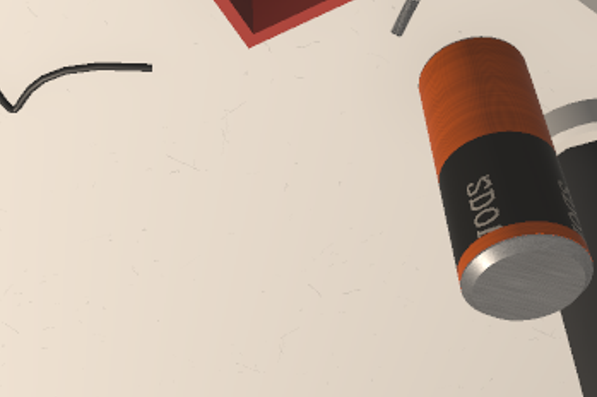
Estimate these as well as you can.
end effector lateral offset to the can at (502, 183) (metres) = right 0.084
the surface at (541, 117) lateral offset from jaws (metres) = right 0.111
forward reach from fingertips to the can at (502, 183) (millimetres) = 222
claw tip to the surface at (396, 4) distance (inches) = 13.7
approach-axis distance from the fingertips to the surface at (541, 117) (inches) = 10.7
